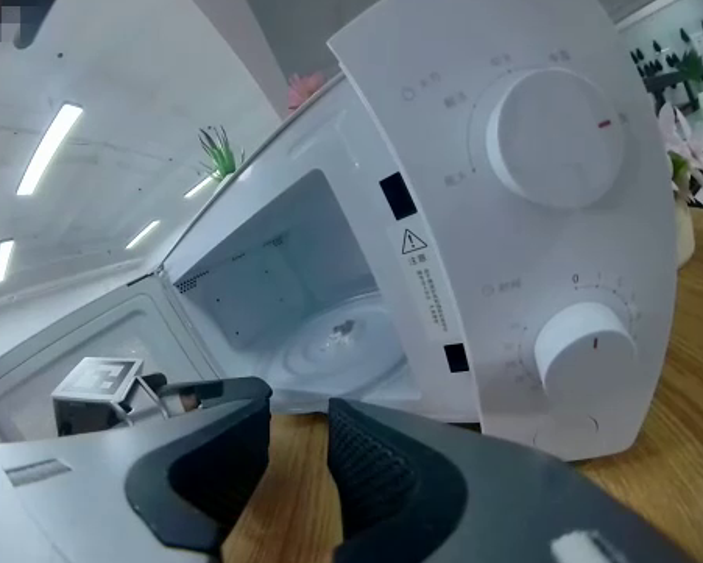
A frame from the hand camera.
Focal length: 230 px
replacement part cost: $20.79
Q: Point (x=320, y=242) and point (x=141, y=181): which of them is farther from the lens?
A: point (x=141, y=181)
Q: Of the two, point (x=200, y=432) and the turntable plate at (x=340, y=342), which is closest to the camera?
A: point (x=200, y=432)
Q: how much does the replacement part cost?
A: the replacement part costs $20.79.
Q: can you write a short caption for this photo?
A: a robot gripper in front of a white microwave
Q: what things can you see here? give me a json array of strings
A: ["microwave", "dials", "glass turntable", "gripper jaws", "wooden surface", "ceiling lights", "green plant", "pink flower"]
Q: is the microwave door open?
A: yes, it's open
